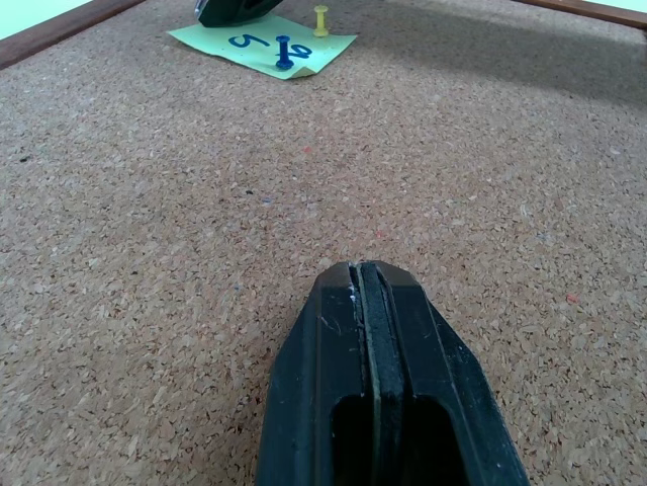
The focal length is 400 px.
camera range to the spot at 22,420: 8.5cm
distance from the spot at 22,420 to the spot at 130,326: 2.8cm
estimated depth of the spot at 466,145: 15.2cm
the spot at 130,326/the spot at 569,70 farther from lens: The spot at 569,70
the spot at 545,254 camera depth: 12.1cm
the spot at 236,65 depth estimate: 18.0cm
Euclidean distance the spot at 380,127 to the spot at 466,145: 3.4cm
